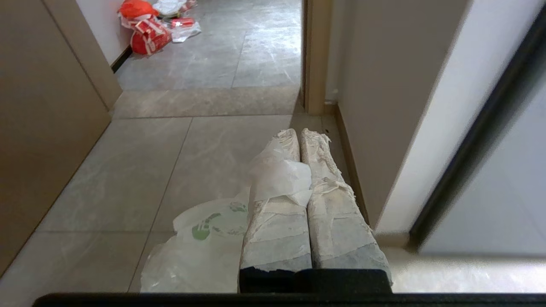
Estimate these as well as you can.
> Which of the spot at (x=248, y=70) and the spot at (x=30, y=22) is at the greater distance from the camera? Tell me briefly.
I think the spot at (x=248, y=70).
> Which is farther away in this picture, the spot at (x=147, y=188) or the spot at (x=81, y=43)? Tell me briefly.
The spot at (x=81, y=43), it's more distant.
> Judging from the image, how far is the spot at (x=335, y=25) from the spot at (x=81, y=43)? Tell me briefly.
roughly 1094 mm
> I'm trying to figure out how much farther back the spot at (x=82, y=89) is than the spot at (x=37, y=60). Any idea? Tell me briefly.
By about 206 mm.
